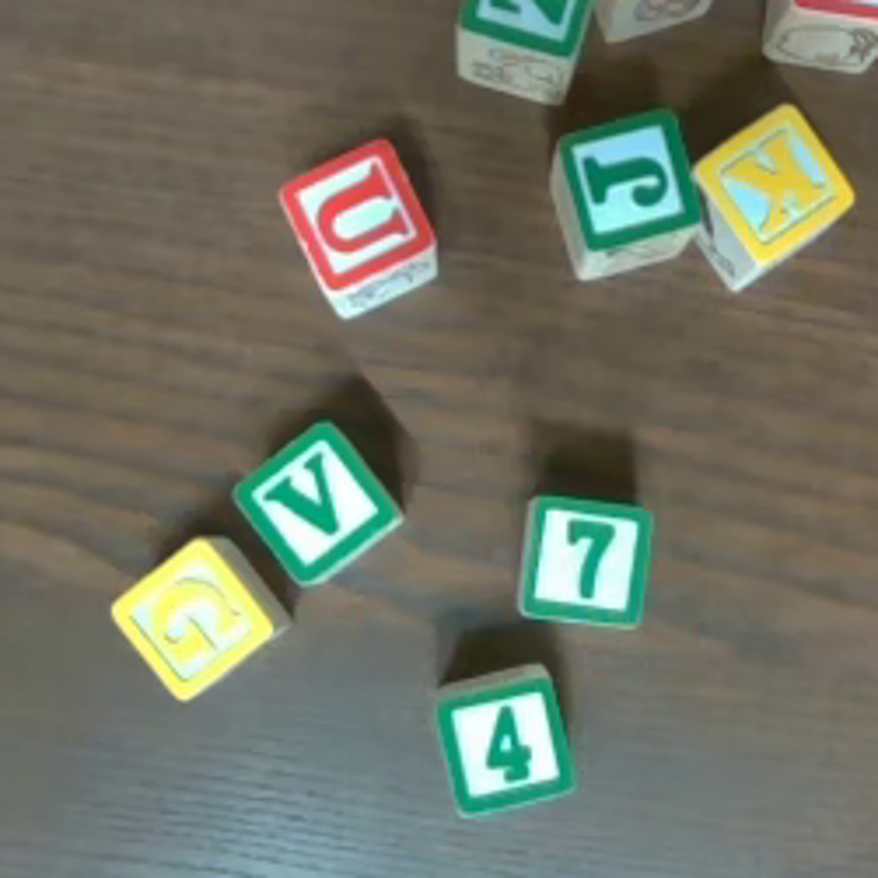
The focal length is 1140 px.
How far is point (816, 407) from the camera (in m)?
0.310
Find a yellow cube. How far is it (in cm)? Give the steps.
Position in the image: (201, 613)
Endpoints: (143, 658), (254, 573)
Size in the image = √((254 − 143)² + (658 − 573)²) = 140 px
Real size ≈ 3.4 cm
Distance from the camera = focal length × real size ÷ size in the image = 1140 × 3.4 ÷ 140 = 27.7 cm
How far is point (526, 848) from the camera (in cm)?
31.3
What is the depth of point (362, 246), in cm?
27.8
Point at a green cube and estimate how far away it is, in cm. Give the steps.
Position in the image: (316, 505)
Endpoints: (266, 544), (369, 466)
Size in the image = √((369 − 266)² + (544 − 466)²) = 129 px
Real size ≈ 3.2 cm
Distance from the camera = focal length × real size ÷ size in the image = 1140 × 3.2 ÷ 129 = 28.3 cm
